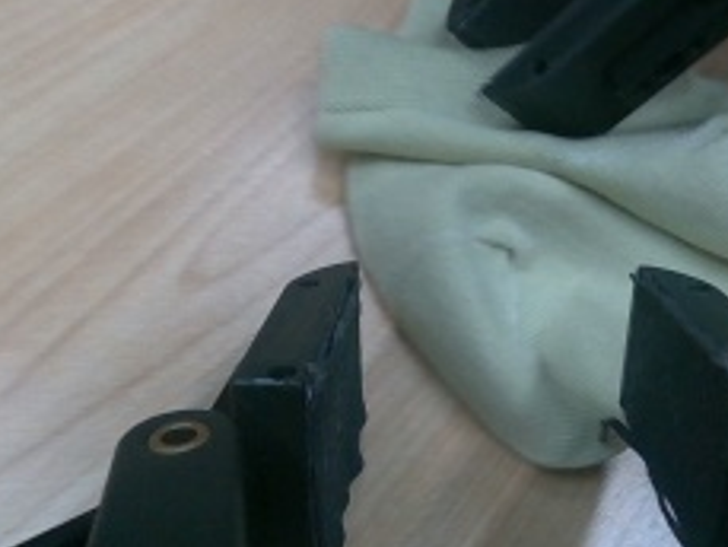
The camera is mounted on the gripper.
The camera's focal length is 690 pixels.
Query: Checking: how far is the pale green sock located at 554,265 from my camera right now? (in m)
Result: It's roughly 0.118 m from the lens.
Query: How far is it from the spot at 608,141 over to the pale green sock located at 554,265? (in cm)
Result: Roughly 2.5 cm.
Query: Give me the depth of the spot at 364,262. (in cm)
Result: About 12.2 cm from the camera.
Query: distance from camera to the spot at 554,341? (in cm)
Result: I'd estimate 10.6 cm.
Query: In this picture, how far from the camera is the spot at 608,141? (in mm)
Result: Close to 121 mm.
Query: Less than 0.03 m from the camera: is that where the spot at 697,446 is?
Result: no
